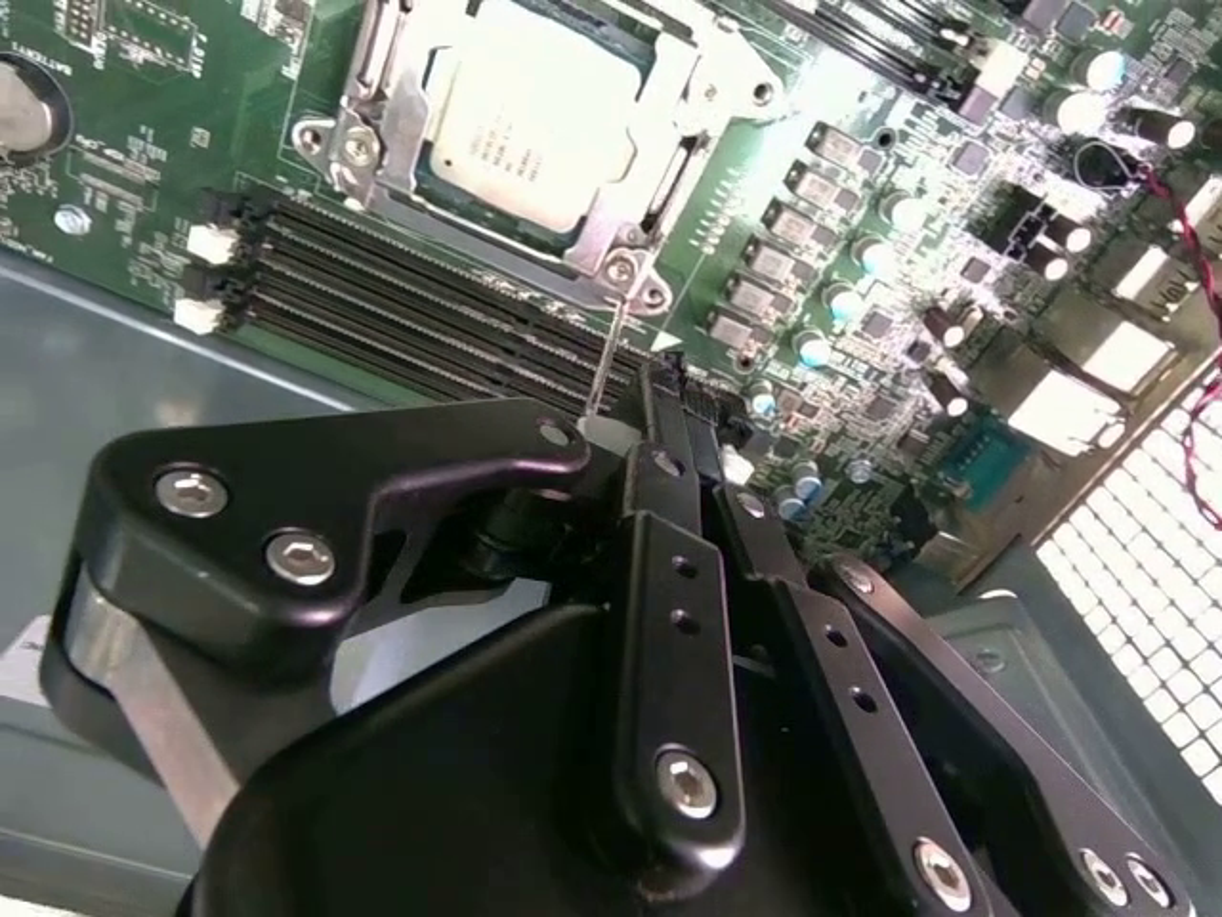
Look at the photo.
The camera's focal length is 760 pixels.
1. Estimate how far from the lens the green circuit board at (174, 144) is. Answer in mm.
185 millimetres
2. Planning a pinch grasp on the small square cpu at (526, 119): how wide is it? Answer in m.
0.043 metres
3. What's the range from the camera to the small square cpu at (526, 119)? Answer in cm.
17.4 centimetres
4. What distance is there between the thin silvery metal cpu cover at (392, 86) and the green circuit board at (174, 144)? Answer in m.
0.060 metres
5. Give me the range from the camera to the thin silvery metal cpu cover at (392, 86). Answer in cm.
17.2 centimetres
